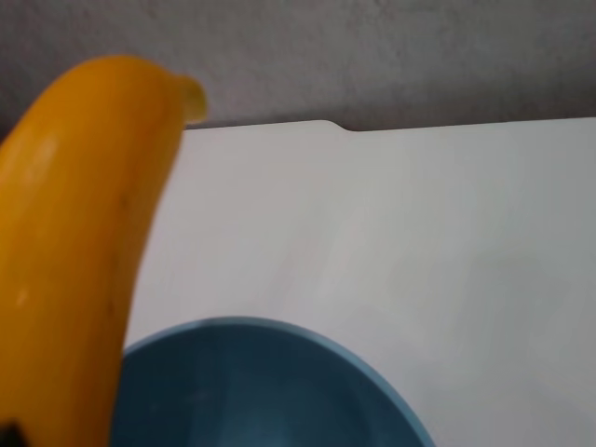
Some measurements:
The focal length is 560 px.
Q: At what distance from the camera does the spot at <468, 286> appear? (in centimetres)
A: 37.7 centimetres
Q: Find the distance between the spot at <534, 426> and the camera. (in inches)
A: 11.6 inches
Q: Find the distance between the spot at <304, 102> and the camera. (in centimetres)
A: 59.7 centimetres
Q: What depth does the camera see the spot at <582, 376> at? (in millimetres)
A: 303 millimetres
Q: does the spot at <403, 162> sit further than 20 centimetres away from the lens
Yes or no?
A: Yes
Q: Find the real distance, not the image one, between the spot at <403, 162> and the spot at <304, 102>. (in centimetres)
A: 14.8 centimetres
